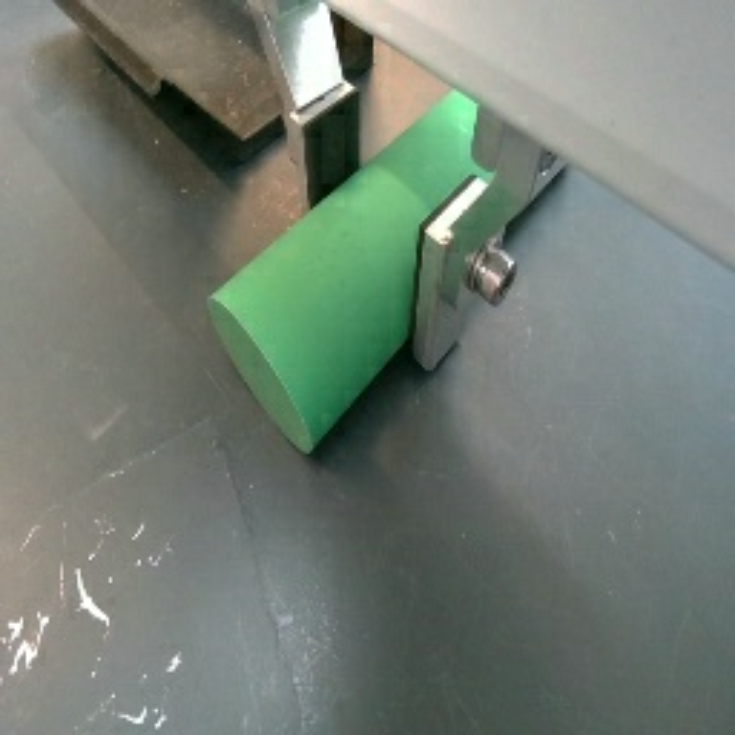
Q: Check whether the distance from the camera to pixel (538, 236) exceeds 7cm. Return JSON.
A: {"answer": true}
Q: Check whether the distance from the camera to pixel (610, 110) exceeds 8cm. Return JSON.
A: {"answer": false}
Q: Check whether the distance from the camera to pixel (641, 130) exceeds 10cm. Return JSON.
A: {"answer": false}
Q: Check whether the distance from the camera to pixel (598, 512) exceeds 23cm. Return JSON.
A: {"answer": false}
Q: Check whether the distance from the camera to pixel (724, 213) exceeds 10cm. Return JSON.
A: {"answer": false}
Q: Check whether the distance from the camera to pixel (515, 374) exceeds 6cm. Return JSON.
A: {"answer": true}
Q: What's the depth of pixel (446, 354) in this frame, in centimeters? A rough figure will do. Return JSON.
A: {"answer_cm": 14}
